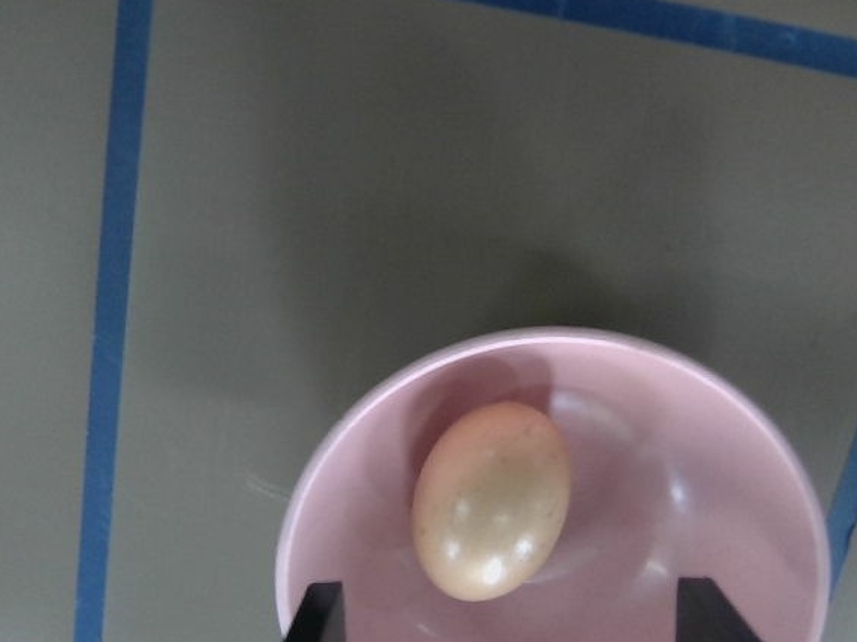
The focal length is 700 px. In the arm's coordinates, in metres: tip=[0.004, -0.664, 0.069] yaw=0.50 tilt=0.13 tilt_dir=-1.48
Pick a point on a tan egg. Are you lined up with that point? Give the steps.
Tan egg: pixel (491, 502)
Where the gripper would land: (504, 550)
Error right in the image ≈ -0.004 m
Error up in the image ≈ 0.012 m
Image right, in the arm's axes = (cos(yaw), sin(yaw)) = (cos(0.50), sin(0.50)) = (0.878, 0.479)
Image up, in the arm's axes = (-sin(yaw), cos(yaw)) = (-0.479, 0.878)
Move = error right × image right + error up × image up = -0.004 × (0.878, 0.479) + 0.012 × (-0.479, 0.878) = (-0.009, 0.009) m
Target = tip + move = (0.004, -0.664) + (-0.009, 0.009) = (-0.005, -0.655) m
Distance to move = √((-0.009)² + 0.009²) = 0.013 m
Lined up (within 0.02 m)? 0.013 < 0.02, so yes
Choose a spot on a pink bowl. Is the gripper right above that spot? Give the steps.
Pink bowl: pixel (721, 479)
Where the gripper would land: (504, 550)
Error right in the image ≈ 0.058 m
Error up in the image ≈ 0.017 m
Image right, in the arm's axes = (cos(yaw), sin(yaw)) = (cos(0.50), sin(0.50)) = (0.878, 0.479)
Image up, in the arm's axes = (-sin(yaw), cos(yaw)) = (-0.479, 0.878)
Move = error right × image right + error up × image up = 0.058 × (0.878, 0.479) + 0.017 × (-0.479, 0.878) = (0.043, 0.043) m
Target = tip + move = (0.004, -0.664) + (0.043, 0.043) = (0.047, -0.621) m
Distance to move = √(0.043² + 0.043²) = 0.061 m
Lined up (within 0.02 m)? 0.061 ≥ 0.02, so no
